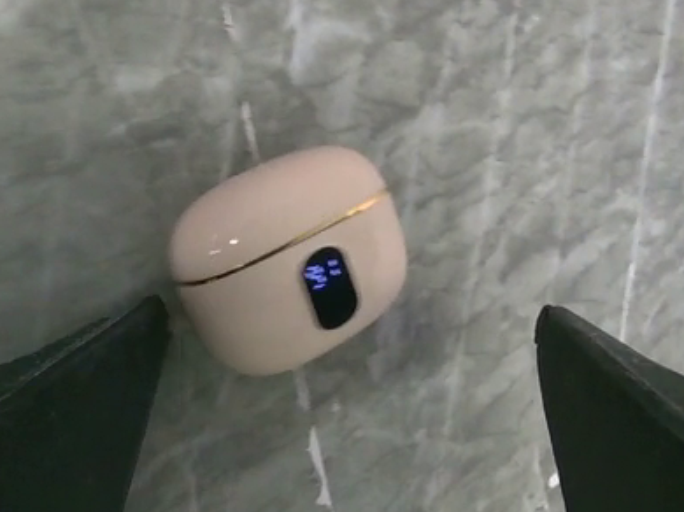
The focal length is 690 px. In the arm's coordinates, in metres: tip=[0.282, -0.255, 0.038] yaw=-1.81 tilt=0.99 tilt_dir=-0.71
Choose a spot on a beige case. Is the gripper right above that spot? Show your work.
Beige case: at (242, 244)
Going straight down, the gripper lands at: (339, 315)
Gap right in the image ≈ -0.022 m
Gap up in the image ≈ 0.015 m
Image right, in the arm's axes = (cos(yaw), sin(yaw)) = (cos(-1.81), sin(-1.81)) = (-0.237, -0.972)
Image up, in the arm's axes = (-sin(yaw), cos(yaw)) = (0.972, -0.237)
Move = gap right * image right + gap up * image up = -0.022 * (-0.237, -0.972) + 0.015 * (0.972, -0.237) = (0.020, 0.018) m
Target = tip + move = (0.282, -0.255) + (0.020, 0.018) = (0.302, -0.237) m
Length of the move = sqrt(0.020^2 + 0.018^2) = 0.027 m
Lined up (within 0.02 m)? 0.027 >= 0.02, so no
